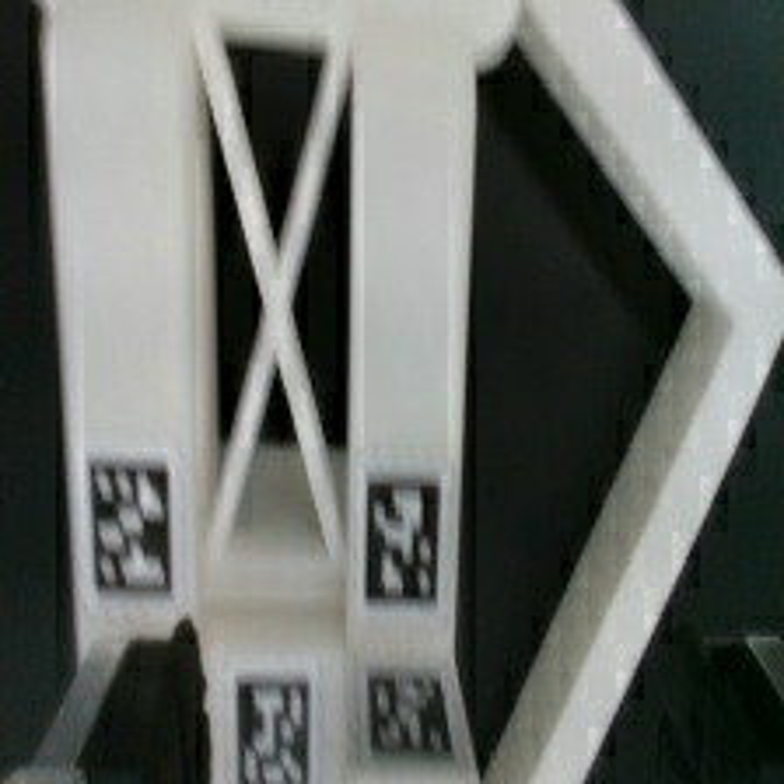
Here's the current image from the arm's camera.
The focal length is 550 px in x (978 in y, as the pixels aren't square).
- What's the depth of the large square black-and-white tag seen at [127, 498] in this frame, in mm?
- 140 millimetres
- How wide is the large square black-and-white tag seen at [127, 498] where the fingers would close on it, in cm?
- 1.9 centimetres
